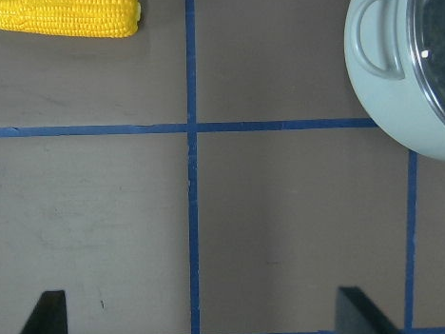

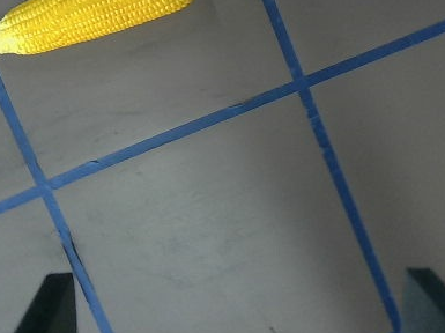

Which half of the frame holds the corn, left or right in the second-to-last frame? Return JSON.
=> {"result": "left"}
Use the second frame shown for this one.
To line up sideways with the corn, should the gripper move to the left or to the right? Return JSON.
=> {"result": "left"}
